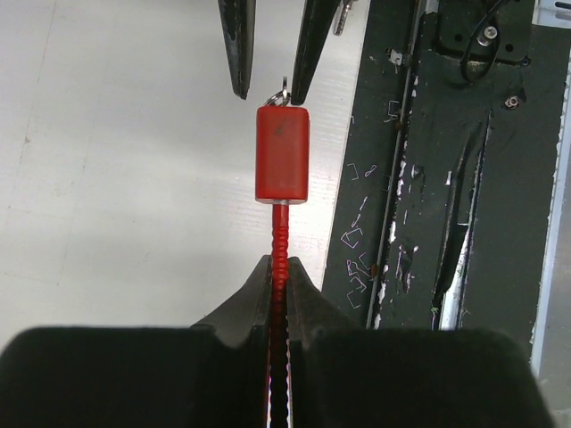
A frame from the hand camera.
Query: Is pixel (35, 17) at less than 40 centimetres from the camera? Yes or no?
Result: yes
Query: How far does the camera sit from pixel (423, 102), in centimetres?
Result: 26.6 centimetres
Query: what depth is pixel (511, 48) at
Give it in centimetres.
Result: 26.4 centimetres
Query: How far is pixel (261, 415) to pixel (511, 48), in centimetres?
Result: 31.3 centimetres
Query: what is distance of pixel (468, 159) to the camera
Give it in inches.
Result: 10.4 inches
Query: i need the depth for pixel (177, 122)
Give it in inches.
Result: 10.3 inches
